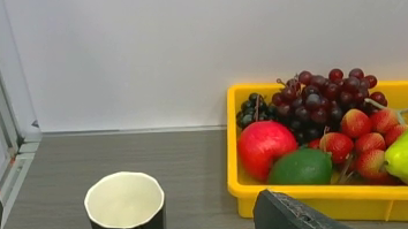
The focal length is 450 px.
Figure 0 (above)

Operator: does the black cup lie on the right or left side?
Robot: Left.
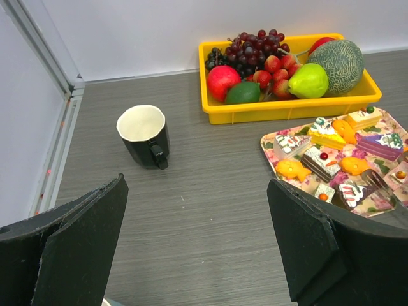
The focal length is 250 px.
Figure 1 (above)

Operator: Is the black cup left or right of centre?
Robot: Left.
